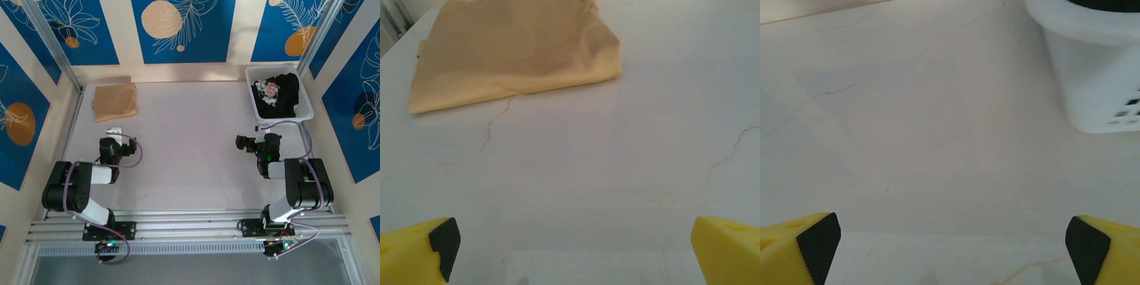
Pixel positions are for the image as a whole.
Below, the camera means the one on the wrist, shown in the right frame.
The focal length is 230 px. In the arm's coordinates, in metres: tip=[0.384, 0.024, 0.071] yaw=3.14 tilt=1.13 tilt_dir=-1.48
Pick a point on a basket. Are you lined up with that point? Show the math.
Basket: pixel (1093, 71)
Where the gripper would land if it went straight down: (970, 256)
Offset right in the picture ≈ 0.074 m
Offset up in the picture ≈ 0.068 m
Picture right, in the arm's axes = (cos(yaw), sin(yaw)) = (cos(3.14), sin(3.14)) = (-1.000, 0.002)
Picture up, in the arm's axes = (-sin(yaw), cos(yaw)) = (-0.002, -1.000)
Move = offset right * picture right + offset up * picture up = 0.074 * (-1.000, 0.002) + 0.068 * (-0.002, -1.000) = (-0.074, -0.068) m
Goal = tip + move = (0.384, 0.024) + (-0.074, -0.068) = (0.310, -0.044) m
Distance to move = sqrt((-0.074)^2 + (-0.068)^2) = 0.100 m
Lined up (within 0.02 m)? 0.100 >= 0.02, so no
